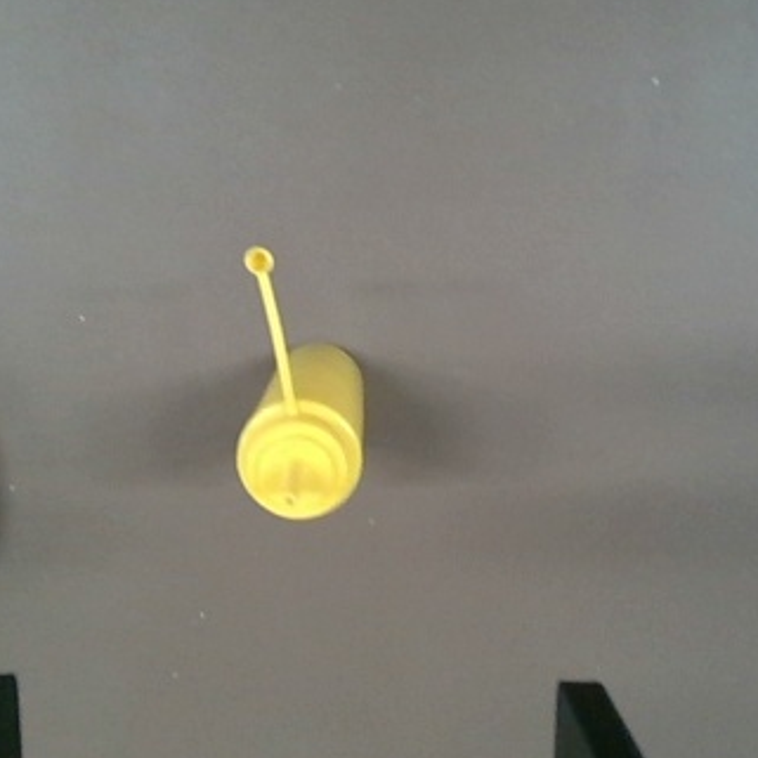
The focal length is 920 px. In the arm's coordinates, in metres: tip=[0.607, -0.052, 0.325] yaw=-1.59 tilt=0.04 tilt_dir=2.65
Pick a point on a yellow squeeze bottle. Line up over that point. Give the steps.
Yellow squeeze bottle: pixel (298, 456)
Spot straight below the gripper: (330, 457)
Offset right in the image ~ -0.011 m
Offset up in the image ~ 0.001 m
Image right, in the arm's axes = (cos(yaw), sin(yaw)) = (cos(-1.59), sin(-1.59)) = (-0.019, -1.000)
Image up, in the arm's axes = (-sin(yaw), cos(yaw)) = (1.000, -0.019)
Move = offset right * image right + offset up * image up = -0.011 * (-0.019, -1.000) + 0.001 * (1.000, -0.019) = (0.001, 0.011) m
Target = tip + move = (0.607, -0.052) + (0.001, 0.011) = (0.608, -0.041) m
Length of the move = sqrt(0.001**2 + 0.011**2) = 0.011 m
Lined up before moving (within 0.02 m)? 0.011 < 0.02, so yes
